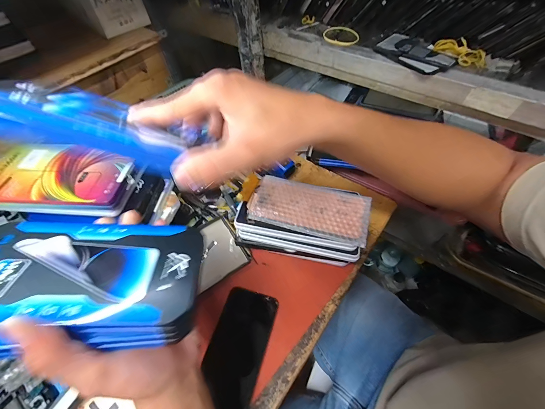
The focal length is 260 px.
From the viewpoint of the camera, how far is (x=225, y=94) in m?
0.195

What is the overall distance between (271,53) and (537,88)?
34.5cm

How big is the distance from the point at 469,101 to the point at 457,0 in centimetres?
11.4

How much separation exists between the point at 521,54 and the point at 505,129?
104mm

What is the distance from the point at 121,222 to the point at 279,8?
1.359ft

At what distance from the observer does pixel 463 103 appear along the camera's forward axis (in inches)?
12.00

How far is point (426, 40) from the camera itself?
343 millimetres

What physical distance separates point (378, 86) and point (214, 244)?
13.35 inches

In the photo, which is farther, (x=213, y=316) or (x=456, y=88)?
(x=213, y=316)

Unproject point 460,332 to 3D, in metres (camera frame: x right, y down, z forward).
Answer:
(0.567, 0.385, 0.778)

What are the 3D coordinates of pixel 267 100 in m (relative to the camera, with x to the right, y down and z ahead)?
(-0.004, -0.078, 0.194)

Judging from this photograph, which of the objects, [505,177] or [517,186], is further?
[505,177]

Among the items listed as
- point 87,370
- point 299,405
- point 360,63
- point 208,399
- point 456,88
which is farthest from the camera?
point 299,405

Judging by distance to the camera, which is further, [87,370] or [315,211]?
[315,211]

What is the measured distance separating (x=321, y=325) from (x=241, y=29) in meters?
0.447

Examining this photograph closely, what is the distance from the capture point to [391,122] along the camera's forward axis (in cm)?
23.2

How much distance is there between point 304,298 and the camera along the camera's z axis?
1.238 ft

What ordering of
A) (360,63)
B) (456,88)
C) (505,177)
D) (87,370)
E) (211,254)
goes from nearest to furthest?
(87,370) → (505,177) → (456,88) → (360,63) → (211,254)

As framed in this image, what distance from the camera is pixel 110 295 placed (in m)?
0.178

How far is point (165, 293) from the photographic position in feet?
0.604

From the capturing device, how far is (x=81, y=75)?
412mm

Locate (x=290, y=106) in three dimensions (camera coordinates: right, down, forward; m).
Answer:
(0.013, -0.074, 0.195)

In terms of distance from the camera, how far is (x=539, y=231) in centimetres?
22.6
